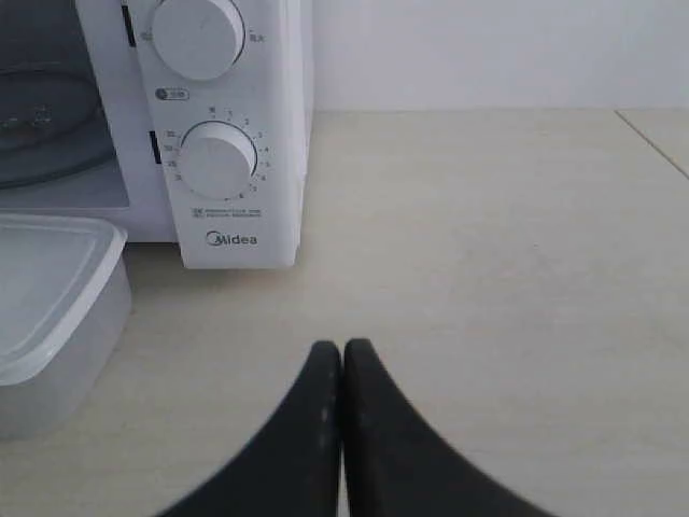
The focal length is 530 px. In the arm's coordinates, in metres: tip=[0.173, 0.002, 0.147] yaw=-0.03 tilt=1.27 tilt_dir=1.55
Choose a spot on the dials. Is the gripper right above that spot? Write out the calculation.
Dials: at (216, 161)
Where the gripper would land: below the picture
Error right in the picture ≈ -0.074 m
Error up in the picture ≈ 0.204 m
Picture right, in the arm's axes = (cos(yaw), sin(yaw)) = (cos(-0.03), sin(-0.03)) = (1.000, -0.030)
Picture up, in the arm's axes = (-sin(yaw), cos(yaw)) = (0.030, 1.000)
Move = error right × picture right + error up × picture up = -0.074 × (1.000, -0.030) + 0.204 × (0.030, 1.000) = (-0.068, 0.206) m
Target = tip + move = (0.173, 0.002) + (-0.068, 0.206) = (0.105, 0.208) m
Length of the move = √((-0.068)² + 0.206²) = 0.217 m
Lined up (within 0.02 m)? 0.217 ≥ 0.02, so no
